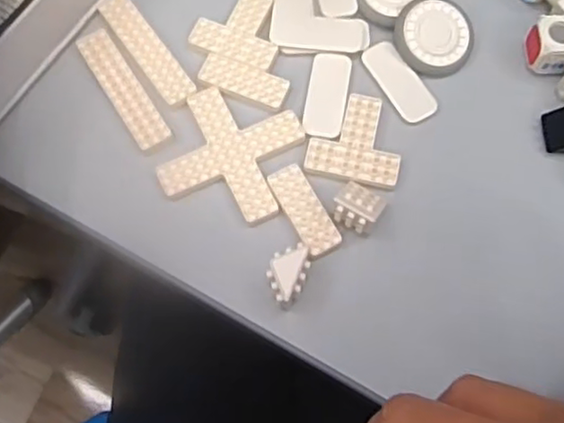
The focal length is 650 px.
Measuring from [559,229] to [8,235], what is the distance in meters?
0.884

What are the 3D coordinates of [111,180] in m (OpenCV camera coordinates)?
(-0.115, -0.021, 0.446)

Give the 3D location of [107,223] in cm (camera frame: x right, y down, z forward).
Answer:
(-11.6, 0.8, 43.6)

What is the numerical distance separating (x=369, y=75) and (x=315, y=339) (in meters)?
0.192

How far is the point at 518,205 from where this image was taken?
0.440m

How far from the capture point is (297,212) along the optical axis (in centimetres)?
42.9

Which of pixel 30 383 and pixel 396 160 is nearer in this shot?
pixel 396 160

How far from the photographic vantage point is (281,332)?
0.410 meters

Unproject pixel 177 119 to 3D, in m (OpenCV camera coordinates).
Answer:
(-0.073, -0.064, 0.455)

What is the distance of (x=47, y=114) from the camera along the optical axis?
18.18 inches

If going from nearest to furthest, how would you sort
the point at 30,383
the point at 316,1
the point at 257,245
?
the point at 257,245 < the point at 316,1 < the point at 30,383

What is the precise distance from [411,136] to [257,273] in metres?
0.145

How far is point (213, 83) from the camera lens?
0.464 meters

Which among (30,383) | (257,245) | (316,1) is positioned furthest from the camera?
(30,383)

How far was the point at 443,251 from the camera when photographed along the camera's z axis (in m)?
0.437

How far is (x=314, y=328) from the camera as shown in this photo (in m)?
0.414

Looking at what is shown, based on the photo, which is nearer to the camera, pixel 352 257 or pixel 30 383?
pixel 352 257

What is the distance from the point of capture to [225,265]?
428mm

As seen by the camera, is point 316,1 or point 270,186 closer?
point 270,186

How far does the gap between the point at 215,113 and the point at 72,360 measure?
697 mm

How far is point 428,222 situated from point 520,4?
0.193 m

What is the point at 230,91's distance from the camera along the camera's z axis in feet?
1.516

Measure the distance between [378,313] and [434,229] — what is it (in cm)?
7.0
